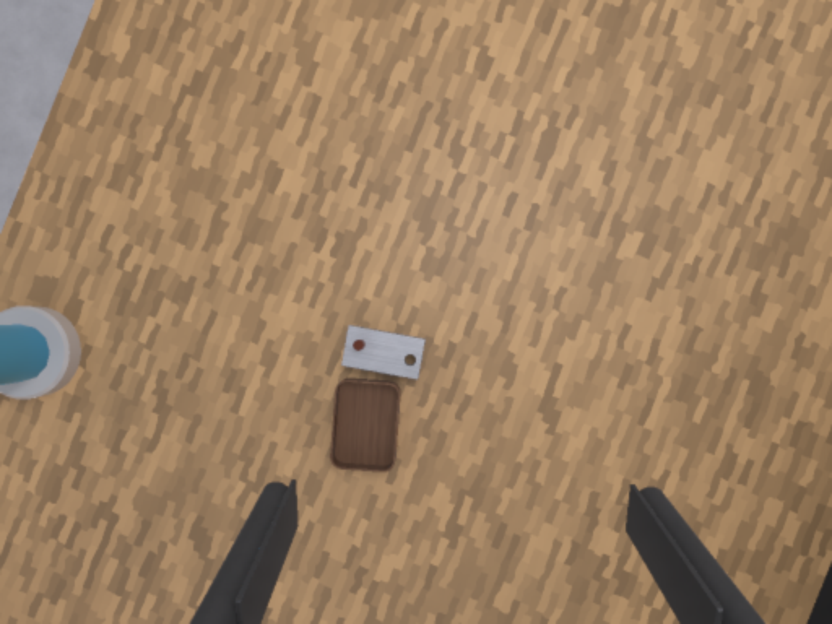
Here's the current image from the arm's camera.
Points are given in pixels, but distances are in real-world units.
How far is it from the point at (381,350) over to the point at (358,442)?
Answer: Around 9.6 cm.
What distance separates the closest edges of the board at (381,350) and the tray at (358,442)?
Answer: Around 0.8 cm.
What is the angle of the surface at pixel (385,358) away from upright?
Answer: Around 90 degrees.
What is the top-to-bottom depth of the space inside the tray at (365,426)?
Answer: Around 1.5 cm.
